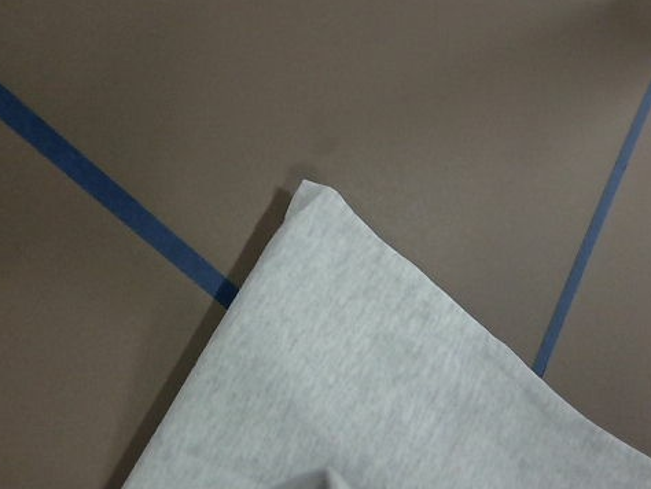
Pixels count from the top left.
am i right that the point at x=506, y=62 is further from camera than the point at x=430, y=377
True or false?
True.
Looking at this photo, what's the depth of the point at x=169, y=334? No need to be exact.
Roughly 266 millimeters.
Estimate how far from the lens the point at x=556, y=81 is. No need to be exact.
Roughly 448 millimeters.
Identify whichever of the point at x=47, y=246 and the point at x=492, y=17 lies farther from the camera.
The point at x=492, y=17.
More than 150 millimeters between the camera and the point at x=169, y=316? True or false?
True.
